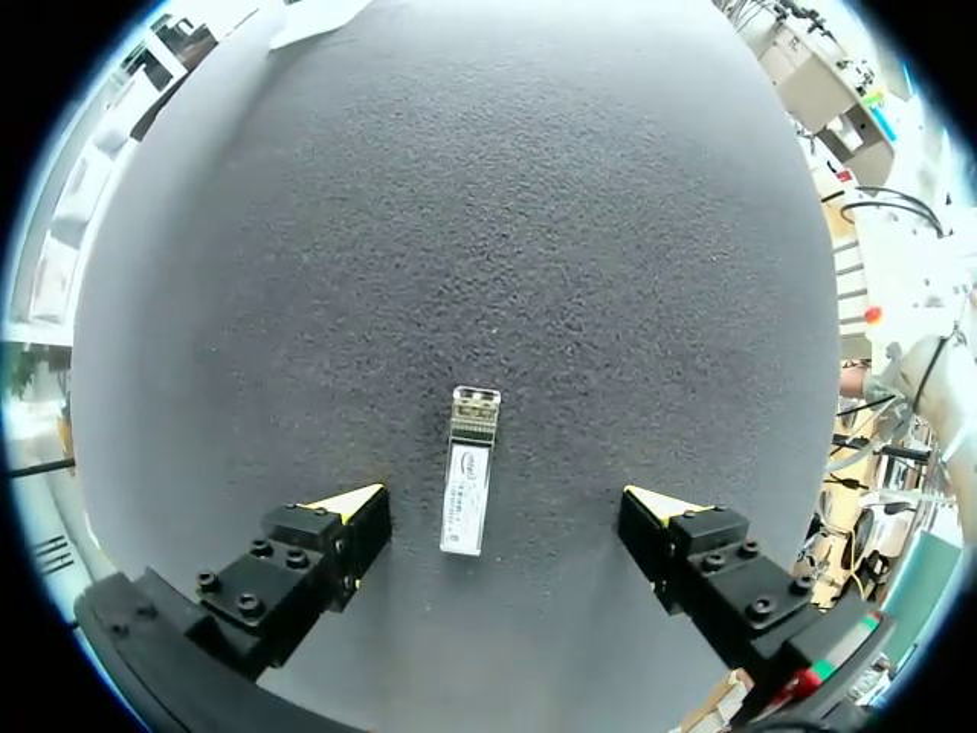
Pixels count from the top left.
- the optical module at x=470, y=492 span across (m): 0.013
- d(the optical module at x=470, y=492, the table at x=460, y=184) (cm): 10.7
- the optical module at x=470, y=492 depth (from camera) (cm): 9.4
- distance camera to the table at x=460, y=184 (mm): 104
